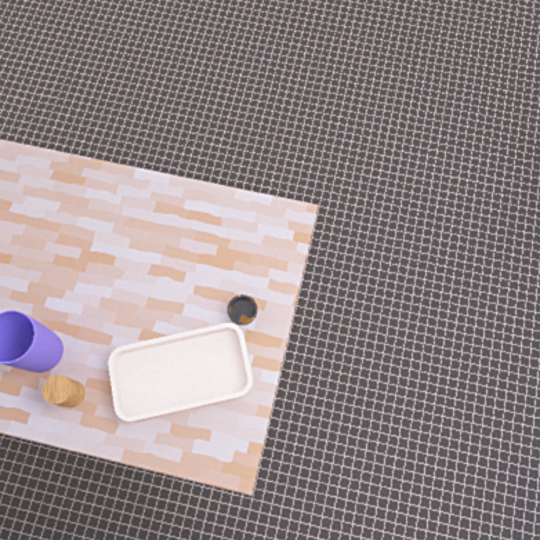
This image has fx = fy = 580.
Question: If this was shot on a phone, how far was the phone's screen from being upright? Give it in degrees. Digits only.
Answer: 72

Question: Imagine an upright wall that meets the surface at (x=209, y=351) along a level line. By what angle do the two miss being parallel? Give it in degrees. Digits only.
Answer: 90

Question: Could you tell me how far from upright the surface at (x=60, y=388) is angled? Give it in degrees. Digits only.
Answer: 90

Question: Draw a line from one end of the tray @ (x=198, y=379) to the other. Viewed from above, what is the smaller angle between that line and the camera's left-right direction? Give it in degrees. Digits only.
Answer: 12

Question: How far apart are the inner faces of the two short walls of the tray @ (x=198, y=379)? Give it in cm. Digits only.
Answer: 21

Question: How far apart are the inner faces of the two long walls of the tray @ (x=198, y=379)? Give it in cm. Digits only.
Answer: 11

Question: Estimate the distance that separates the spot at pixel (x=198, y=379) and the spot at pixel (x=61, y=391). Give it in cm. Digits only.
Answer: 22

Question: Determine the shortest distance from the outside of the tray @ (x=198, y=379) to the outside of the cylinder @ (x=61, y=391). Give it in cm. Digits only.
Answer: 5

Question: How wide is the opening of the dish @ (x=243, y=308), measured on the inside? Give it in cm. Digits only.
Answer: 4

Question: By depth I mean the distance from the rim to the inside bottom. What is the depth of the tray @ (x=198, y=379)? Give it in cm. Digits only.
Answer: 3

